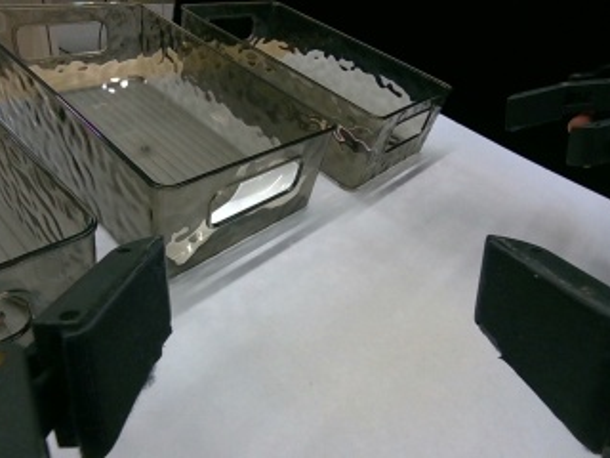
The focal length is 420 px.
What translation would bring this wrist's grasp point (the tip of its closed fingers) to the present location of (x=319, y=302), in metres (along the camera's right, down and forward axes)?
(0.004, 0.041, 0.162)

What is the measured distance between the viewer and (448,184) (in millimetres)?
440

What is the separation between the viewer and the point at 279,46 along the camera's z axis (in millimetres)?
551

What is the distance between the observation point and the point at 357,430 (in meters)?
0.217

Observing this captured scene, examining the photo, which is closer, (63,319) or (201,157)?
(63,319)

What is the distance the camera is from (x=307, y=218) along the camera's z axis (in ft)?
1.111

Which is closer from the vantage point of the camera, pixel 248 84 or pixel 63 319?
pixel 63 319

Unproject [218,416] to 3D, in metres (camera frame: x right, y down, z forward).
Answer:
(-0.043, 0.094, 0.204)

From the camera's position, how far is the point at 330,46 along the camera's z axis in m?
0.504

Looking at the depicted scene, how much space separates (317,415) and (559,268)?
0.576ft

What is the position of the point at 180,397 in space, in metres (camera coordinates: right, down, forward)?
(-0.063, 0.085, 0.207)

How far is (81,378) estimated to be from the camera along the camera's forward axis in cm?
6.3

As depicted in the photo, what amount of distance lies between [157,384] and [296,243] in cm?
14.3

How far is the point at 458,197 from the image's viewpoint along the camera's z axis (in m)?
0.424

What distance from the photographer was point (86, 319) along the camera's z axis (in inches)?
2.49

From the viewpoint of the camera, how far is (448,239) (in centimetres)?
36.7

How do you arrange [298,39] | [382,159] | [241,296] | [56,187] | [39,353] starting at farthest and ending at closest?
1. [298,39]
2. [382,159]
3. [241,296]
4. [56,187]
5. [39,353]

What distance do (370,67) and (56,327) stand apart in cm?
48.0

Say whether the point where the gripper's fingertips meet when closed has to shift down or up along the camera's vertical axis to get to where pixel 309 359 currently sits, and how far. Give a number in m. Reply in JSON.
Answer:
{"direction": "down", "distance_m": 0.069}

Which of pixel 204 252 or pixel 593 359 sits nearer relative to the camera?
pixel 593 359

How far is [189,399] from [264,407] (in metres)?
0.038

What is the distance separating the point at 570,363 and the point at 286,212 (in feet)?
0.882

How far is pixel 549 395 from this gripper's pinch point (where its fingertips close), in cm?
5.9

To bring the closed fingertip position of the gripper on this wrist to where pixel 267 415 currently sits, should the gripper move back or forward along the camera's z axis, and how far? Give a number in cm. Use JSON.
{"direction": "forward", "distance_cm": 9.8}

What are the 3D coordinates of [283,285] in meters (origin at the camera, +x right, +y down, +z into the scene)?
(-0.015, 0.038, 0.279)

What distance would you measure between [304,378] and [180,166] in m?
0.205

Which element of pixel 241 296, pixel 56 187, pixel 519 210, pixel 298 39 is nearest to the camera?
pixel 56 187
